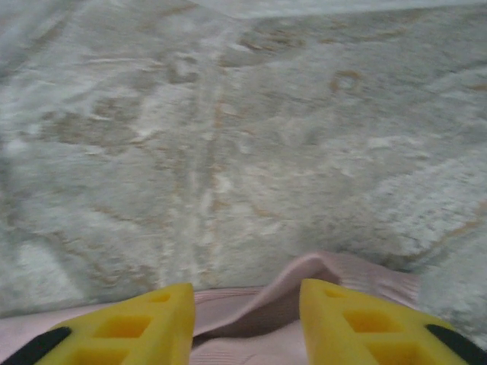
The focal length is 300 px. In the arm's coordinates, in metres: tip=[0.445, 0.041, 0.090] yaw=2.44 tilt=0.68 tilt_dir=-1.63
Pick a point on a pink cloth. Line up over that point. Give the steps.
Pink cloth: pixel (247, 326)
Going straight down, the gripper lands at: (298, 264)
Error right in the image ≈ -0.033 m
Error up in the image ≈ -0.037 m
Image right, in the arm's axes = (cos(yaw), sin(yaw)) = (cos(2.44), sin(2.44)) = (-0.764, 0.645)
Image up, in the arm's axes = (-sin(yaw), cos(yaw)) = (-0.645, -0.764)
Move = error right × image right + error up × image up = -0.033 × (-0.764, 0.645) + (-0.037) × (-0.645, -0.764) = (0.049, 0.007) m
Goal = tip + move = (0.445, 0.041) + (0.049, 0.007) = (0.494, 0.048) m
Distance to move = √(0.049² + 0.007²) = 0.049 m
Already lined up (within 0.02 m)? 0.049 ≥ 0.02, so no
